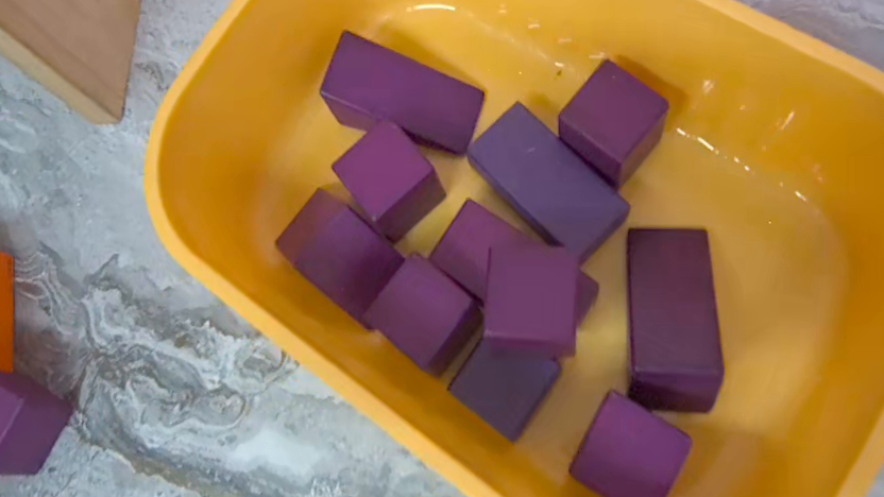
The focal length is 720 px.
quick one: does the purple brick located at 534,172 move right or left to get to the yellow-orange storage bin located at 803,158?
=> right
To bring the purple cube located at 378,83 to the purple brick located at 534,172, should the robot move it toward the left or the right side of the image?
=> right
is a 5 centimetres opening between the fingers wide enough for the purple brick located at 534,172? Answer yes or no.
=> yes
